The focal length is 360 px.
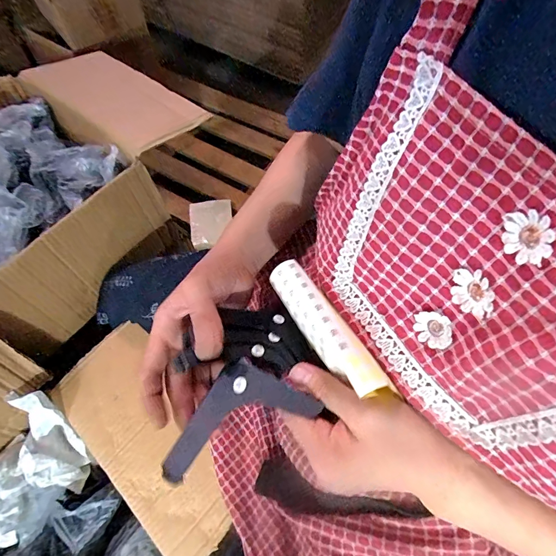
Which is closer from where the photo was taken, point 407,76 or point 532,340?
point 532,340

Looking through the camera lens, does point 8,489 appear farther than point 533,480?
Yes

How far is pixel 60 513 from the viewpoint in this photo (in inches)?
20.83

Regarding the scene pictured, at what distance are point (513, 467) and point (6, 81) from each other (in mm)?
1122

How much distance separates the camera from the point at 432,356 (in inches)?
8.90

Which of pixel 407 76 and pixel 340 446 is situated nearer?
pixel 407 76

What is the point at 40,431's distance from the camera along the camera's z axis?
545mm

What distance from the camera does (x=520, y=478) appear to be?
20.9 centimetres

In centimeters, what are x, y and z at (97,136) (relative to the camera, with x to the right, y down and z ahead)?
(-43.0, -33.7, 85.1)

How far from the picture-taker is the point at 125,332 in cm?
56.2

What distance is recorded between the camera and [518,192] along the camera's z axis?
177 mm

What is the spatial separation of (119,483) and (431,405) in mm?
462

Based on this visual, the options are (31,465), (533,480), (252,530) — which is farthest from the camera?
(31,465)

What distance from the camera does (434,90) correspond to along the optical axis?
0.20 m

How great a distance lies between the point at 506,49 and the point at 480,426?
206 millimetres

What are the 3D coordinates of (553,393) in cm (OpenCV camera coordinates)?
(13.3, 5.5, 17.2)

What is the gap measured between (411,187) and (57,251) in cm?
54.1

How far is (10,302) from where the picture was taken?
1.694ft

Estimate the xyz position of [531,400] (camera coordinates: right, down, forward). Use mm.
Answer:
(129, 62, 181)

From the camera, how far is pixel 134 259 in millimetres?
635

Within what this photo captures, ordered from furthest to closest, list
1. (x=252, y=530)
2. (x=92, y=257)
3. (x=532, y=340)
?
(x=92, y=257) > (x=252, y=530) > (x=532, y=340)

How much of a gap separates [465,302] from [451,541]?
19.2 cm

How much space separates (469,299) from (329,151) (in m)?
0.26
